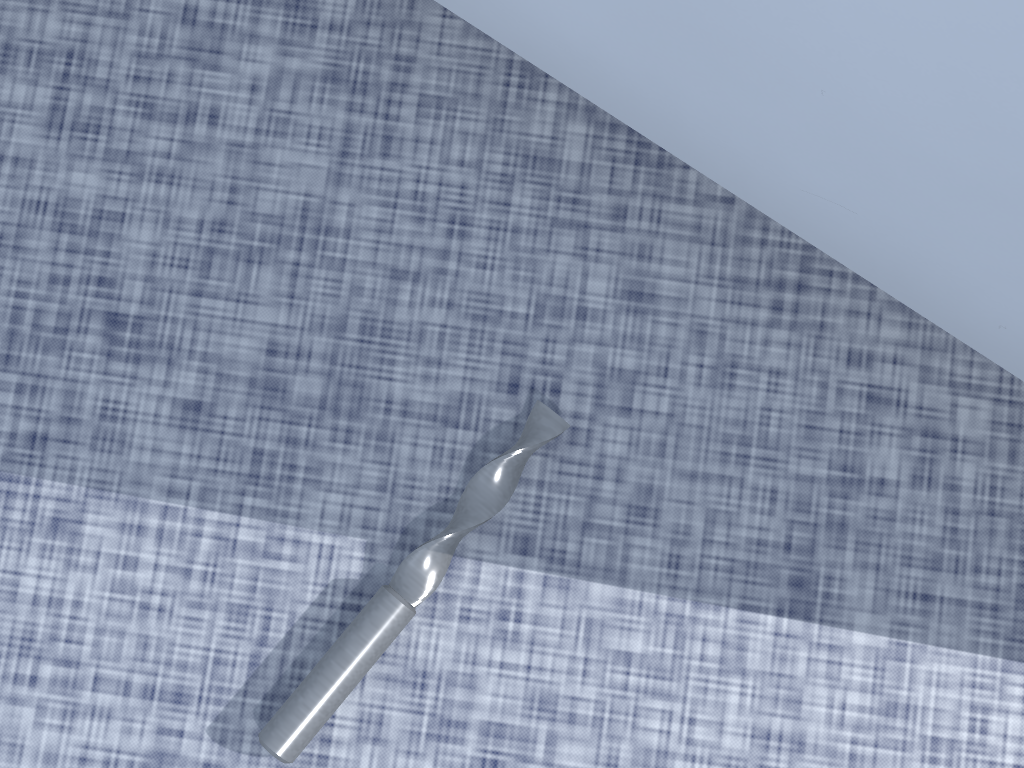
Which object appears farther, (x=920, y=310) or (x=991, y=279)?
(x=920, y=310)

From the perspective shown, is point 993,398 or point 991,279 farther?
point 993,398

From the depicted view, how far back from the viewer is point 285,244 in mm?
307

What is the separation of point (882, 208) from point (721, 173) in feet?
0.146

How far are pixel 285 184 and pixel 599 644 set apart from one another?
12.0 centimetres

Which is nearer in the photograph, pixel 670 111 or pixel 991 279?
pixel 991 279

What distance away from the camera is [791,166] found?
0.907 feet

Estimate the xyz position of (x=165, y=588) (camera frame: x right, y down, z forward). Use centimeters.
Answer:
(-7.2, 4.3, 29.5)

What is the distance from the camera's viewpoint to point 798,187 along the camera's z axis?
28.4 centimetres

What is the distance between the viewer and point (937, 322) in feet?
0.994

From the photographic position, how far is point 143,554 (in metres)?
0.296

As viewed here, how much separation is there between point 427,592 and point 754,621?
6.8cm

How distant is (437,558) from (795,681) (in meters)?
0.078

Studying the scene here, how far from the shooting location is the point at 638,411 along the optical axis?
30.1 cm

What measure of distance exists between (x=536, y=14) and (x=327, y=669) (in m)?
0.139

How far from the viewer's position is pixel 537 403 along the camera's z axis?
29.7cm

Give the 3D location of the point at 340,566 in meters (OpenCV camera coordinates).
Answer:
(-0.036, 0.038, 0.296)

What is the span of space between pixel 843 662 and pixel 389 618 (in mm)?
94

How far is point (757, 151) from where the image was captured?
28.0 centimetres

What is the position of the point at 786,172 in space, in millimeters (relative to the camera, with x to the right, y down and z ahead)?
(54, -42, 281)

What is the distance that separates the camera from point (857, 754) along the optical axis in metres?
0.291
